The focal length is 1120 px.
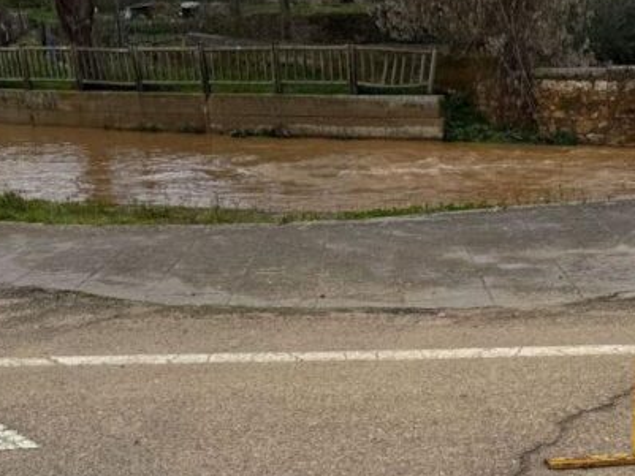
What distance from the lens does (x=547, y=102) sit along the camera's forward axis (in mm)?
18785

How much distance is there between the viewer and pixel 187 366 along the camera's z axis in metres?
5.87

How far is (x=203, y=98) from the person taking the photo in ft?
73.1

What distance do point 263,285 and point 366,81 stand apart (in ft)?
43.9

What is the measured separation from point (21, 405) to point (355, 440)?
1685 millimetres

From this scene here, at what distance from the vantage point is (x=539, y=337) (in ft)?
19.9

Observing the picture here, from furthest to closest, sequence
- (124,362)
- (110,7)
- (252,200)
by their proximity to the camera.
(110,7)
(252,200)
(124,362)

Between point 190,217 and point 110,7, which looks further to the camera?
point 110,7

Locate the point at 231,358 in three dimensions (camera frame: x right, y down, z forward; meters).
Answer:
(-0.45, 0.64, 5.98)

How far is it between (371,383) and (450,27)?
14.7 meters

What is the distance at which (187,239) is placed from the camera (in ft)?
30.2

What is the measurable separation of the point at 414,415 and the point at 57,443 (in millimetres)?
1499

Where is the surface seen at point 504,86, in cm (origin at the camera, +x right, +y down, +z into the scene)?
(321, -260, 1926)

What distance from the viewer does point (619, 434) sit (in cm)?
450

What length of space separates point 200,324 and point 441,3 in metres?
13.3

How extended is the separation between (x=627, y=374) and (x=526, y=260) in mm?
2691

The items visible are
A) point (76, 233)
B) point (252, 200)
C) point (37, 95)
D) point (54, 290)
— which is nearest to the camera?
point (54, 290)

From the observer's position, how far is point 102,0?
190 ft

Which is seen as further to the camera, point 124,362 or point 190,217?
point 190,217

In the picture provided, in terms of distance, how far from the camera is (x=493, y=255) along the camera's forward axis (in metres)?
8.13

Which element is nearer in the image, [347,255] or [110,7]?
[347,255]

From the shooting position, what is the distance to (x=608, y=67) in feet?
59.4

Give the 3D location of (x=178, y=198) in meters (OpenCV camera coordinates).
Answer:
(-1.80, -0.50, 15.20)
